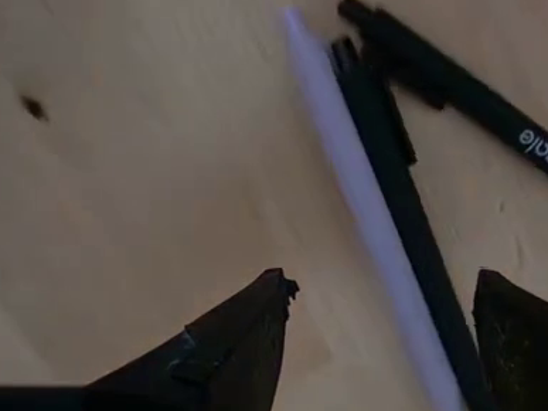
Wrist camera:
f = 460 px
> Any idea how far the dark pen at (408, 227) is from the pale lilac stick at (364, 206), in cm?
1.6cm
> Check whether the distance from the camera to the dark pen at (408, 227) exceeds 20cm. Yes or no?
no
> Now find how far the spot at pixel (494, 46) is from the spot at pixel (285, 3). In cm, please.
6.7cm
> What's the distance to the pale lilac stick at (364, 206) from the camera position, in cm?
14.7cm
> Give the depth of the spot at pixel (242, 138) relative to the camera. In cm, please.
15.0cm
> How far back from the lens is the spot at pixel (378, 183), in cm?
14.6cm
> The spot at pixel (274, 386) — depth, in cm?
9.1cm
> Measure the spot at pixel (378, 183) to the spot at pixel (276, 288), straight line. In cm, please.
6.7cm
